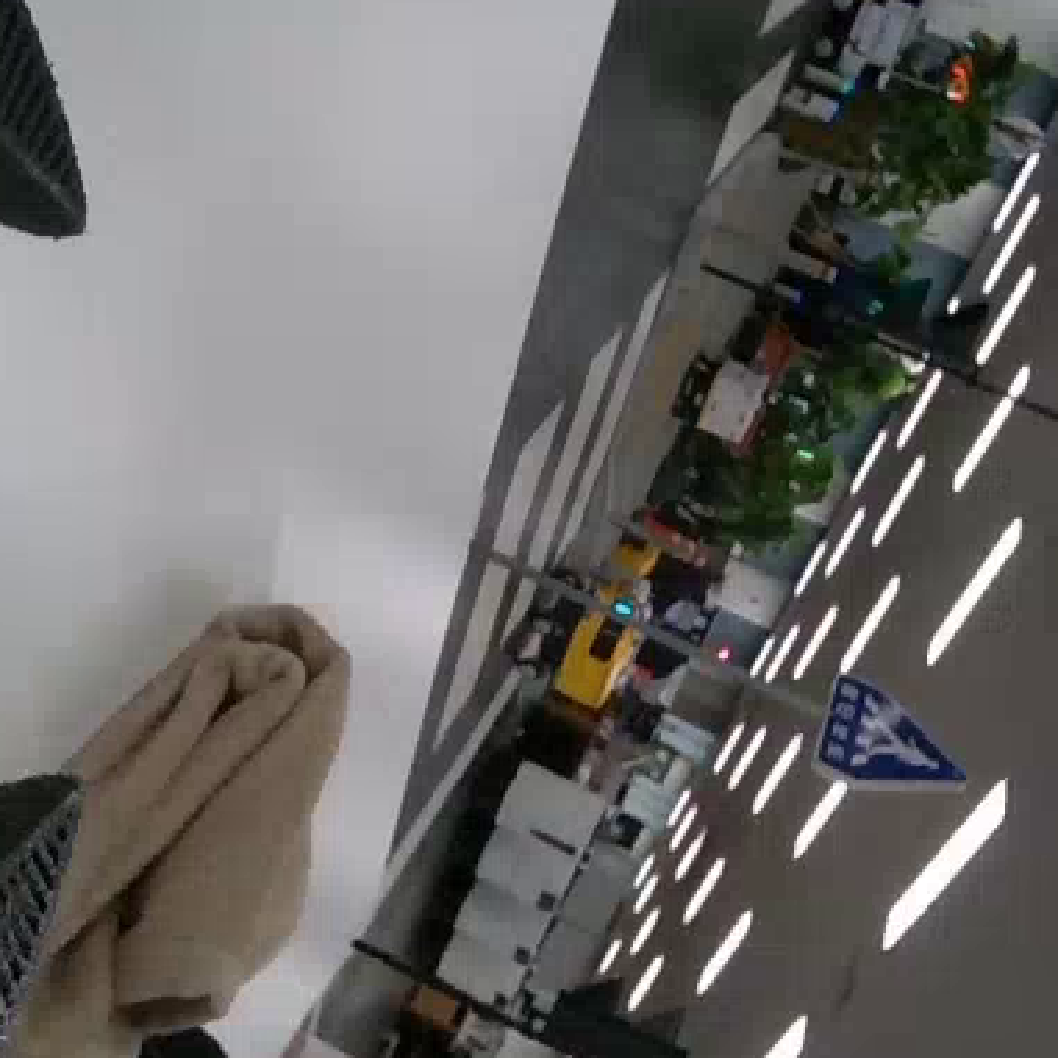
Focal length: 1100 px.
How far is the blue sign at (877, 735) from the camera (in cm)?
378.1
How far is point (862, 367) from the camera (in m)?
12.580
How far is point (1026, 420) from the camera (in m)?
8.047
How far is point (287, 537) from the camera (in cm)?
45.9
